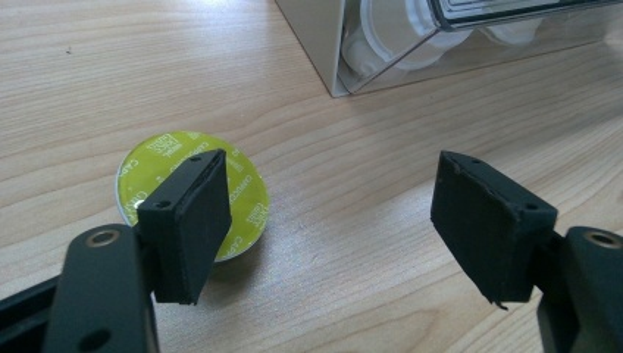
distance from camera to the green-lidded coffee capsule near (246, 194)? I need it in cm.

Estimated at 12.5 centimetres.

distance from camera to the bench near (353, 293)? I need it in cm.

Estimated at 13.5 centimetres.

distance from camera to the spot at (423, 133)? I need it in cm.

Estimated at 18.7 centimetres.

distance from camera to the spot at (257, 321)? I need it in cm.

Estimated at 12.5 centimetres.

distance from camera to the spot at (598, 153)? I need it in cm.

Estimated at 19.6 centimetres.

distance from camera to the spot at (437, 66)? I need it in cm.

Estimated at 20.8 centimetres.

How much more remote from the camera is the spot at (78, 197) than the spot at (510, 278)? I need it in cm.

Looks like 6.9 centimetres.

